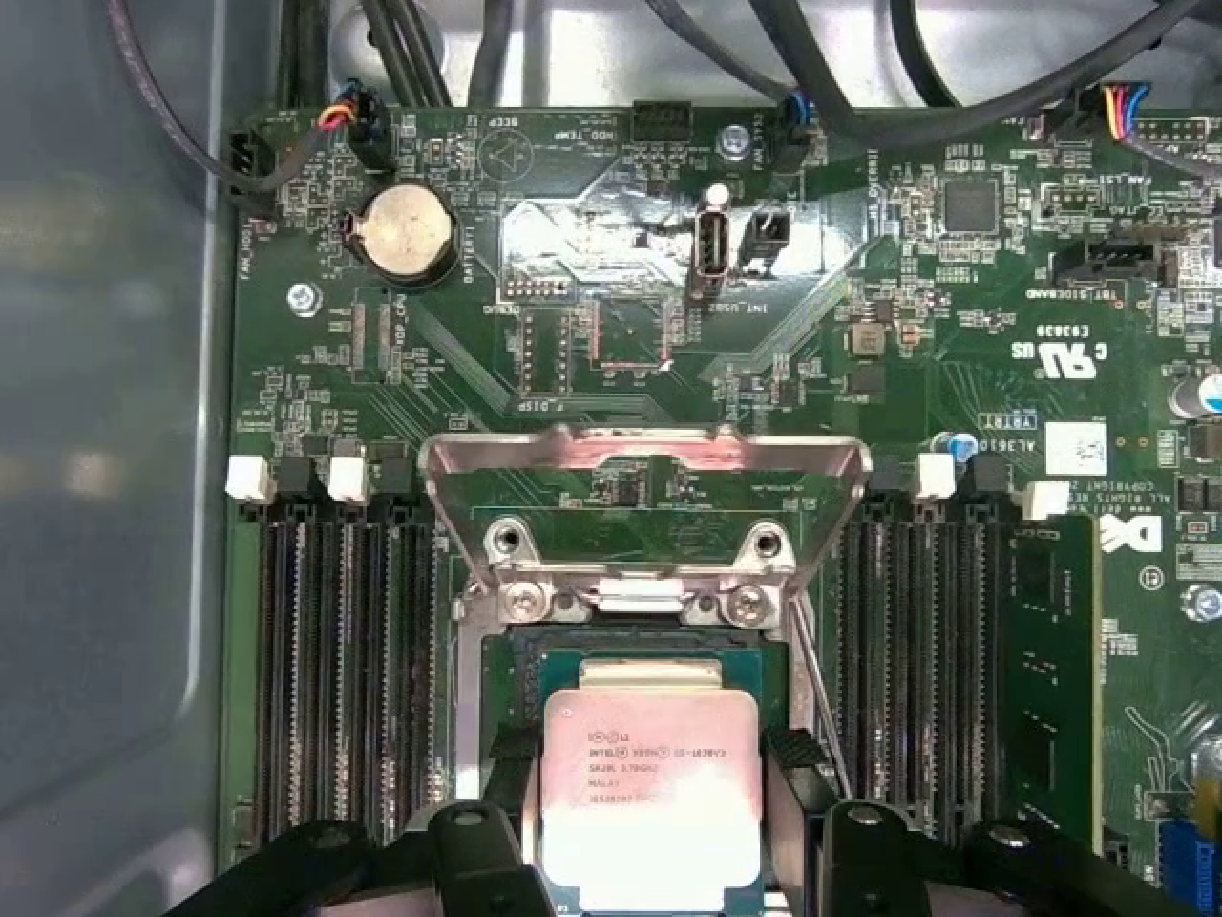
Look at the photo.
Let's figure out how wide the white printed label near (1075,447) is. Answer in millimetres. 13
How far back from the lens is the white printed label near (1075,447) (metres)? 0.163
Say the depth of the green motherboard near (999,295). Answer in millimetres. 165
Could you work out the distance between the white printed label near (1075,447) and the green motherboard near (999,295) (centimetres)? 3.7
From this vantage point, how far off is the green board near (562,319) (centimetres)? 16.7
